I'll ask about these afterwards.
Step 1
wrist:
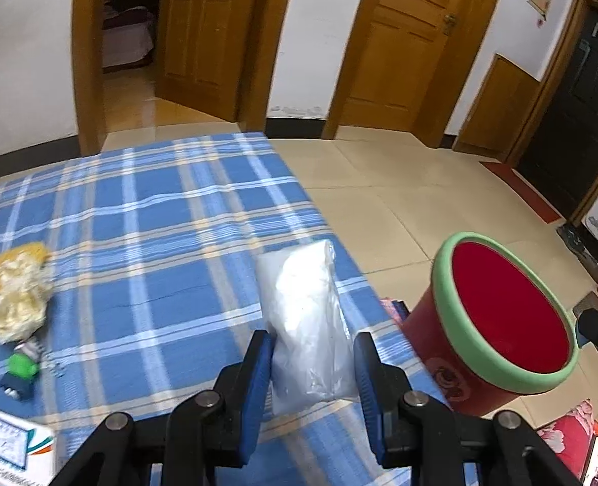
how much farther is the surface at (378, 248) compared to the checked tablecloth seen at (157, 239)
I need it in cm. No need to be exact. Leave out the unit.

89

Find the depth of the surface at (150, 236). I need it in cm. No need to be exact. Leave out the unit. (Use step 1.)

26

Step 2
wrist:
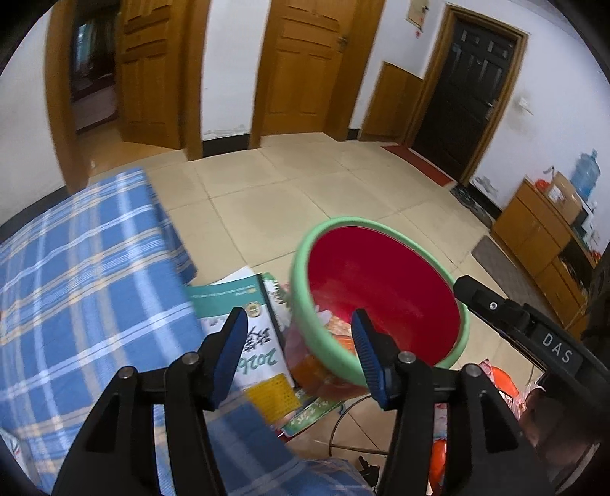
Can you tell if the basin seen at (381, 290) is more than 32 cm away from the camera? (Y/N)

Y

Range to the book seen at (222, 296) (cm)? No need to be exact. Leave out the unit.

48

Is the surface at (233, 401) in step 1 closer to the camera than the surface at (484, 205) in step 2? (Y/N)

Y

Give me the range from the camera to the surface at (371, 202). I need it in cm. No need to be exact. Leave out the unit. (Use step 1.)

137

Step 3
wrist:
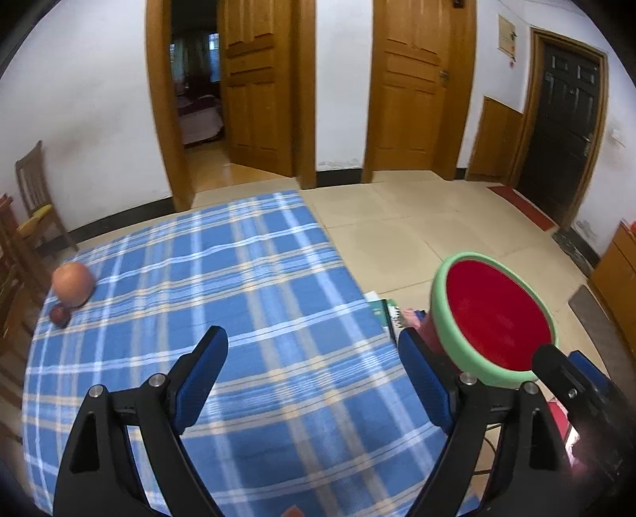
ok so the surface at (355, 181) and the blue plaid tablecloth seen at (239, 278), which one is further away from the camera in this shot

surface at (355, 181)

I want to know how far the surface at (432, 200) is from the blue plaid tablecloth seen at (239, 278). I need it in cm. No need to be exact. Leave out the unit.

169

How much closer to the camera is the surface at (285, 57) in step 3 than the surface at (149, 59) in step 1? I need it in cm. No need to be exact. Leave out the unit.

136

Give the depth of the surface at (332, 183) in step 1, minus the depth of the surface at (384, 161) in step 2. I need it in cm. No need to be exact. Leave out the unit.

-49

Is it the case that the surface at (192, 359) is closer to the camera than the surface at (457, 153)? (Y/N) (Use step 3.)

Y

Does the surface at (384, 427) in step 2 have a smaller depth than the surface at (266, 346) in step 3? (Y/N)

N

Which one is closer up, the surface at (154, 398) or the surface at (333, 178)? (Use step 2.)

surface at (154, 398)

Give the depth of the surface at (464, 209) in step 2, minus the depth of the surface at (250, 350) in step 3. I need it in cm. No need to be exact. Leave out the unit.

143

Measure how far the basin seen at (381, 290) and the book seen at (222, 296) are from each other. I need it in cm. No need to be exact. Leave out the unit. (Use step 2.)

32

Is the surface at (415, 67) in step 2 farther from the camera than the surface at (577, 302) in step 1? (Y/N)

Y

